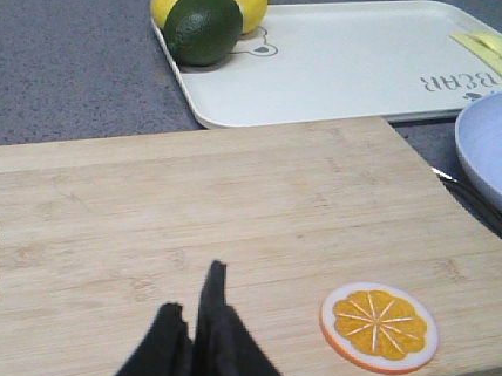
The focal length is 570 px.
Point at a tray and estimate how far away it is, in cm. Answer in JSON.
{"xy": [372, 59], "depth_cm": 59.9}
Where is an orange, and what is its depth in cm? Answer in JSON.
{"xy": [374, 323], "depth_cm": 29.3}
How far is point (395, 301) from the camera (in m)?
0.307
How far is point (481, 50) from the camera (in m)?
0.621
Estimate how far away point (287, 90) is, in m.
0.535
